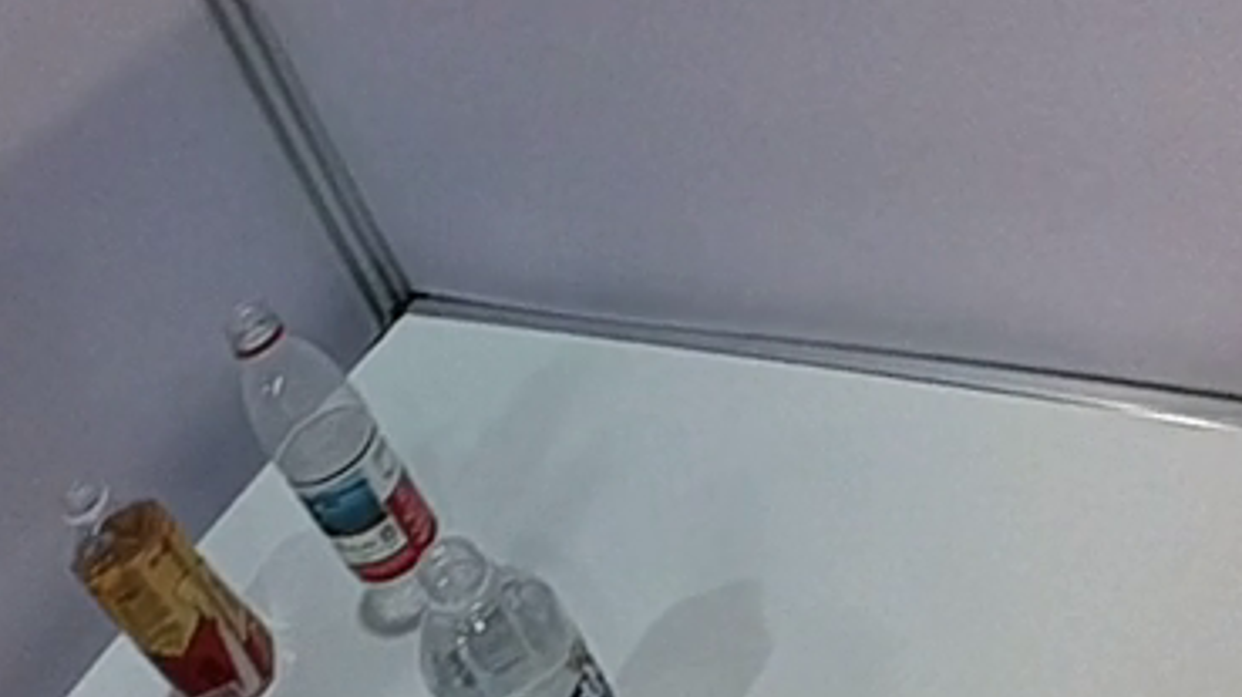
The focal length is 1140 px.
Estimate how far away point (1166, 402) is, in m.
0.625
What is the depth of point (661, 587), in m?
0.675
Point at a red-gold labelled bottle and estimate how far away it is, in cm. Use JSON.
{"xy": [139, 563], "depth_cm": 65.6}
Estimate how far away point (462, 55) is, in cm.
79.9
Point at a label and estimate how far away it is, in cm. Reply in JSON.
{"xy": [371, 513], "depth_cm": 68.3}
